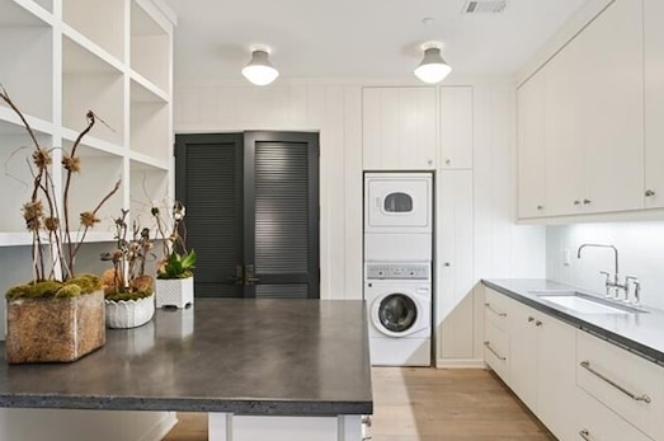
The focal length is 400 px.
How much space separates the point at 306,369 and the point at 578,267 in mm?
2784

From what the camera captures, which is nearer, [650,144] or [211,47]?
[650,144]

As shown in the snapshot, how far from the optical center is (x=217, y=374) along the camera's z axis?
3.68 feet

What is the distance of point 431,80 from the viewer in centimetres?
303

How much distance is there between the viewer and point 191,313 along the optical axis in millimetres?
1984

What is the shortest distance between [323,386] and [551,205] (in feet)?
8.54

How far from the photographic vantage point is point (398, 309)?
3825 millimetres

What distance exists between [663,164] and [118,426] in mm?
2976

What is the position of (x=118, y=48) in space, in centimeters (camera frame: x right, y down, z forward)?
(-109, -88, 214)

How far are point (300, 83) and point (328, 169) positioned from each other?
0.85m

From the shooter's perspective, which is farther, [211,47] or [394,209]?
[394,209]

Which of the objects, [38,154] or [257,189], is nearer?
[38,154]

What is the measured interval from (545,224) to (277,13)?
252 centimetres

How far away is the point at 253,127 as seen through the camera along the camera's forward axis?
383cm

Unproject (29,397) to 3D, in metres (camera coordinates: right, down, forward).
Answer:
(-0.73, 0.43, 1.02)

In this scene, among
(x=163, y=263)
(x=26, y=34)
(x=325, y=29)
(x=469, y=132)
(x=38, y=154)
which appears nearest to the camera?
(x=38, y=154)

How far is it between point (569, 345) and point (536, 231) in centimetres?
179

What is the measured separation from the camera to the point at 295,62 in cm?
346

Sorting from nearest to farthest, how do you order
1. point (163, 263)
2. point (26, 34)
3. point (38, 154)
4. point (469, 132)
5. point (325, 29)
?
point (38, 154), point (26, 34), point (163, 263), point (325, 29), point (469, 132)

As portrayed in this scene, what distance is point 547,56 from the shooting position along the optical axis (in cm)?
297

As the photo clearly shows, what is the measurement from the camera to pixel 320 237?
382cm

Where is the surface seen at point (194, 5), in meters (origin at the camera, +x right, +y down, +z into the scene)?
(-0.85, -1.33, 2.56)

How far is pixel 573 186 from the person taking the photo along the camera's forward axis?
260 cm
